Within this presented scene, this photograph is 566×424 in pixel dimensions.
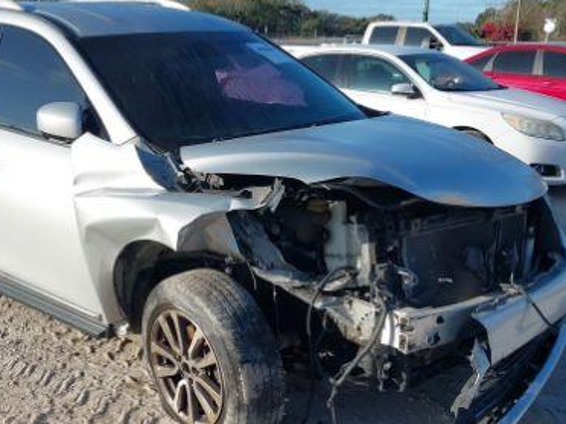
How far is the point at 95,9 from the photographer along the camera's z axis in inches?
197

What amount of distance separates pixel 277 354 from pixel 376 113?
2157mm

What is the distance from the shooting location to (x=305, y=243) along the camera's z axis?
149 inches

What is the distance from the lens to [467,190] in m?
3.72

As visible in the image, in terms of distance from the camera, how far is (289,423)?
3975mm

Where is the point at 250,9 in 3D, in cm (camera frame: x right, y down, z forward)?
(-170, -1030, 4307)

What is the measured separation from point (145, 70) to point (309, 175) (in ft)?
4.49

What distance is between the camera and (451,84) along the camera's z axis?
10146 mm

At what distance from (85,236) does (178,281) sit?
22.7 inches

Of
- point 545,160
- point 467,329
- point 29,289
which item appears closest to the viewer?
point 467,329

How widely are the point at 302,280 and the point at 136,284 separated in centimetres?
95

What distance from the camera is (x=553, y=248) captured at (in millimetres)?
4335

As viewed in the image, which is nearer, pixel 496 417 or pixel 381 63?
pixel 496 417

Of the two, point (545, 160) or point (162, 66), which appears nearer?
point (162, 66)

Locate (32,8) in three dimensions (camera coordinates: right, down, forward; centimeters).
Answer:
(-147, -119, 485)

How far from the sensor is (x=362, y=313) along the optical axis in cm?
341

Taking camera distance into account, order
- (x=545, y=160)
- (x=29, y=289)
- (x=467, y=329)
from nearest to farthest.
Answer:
(x=467, y=329)
(x=29, y=289)
(x=545, y=160)

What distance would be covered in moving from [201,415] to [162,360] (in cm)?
33

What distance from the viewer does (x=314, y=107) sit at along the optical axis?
489 centimetres

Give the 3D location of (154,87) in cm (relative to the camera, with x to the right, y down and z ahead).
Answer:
(-67, -65, 434)

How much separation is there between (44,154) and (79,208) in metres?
0.46

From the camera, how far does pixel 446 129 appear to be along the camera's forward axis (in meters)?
4.70
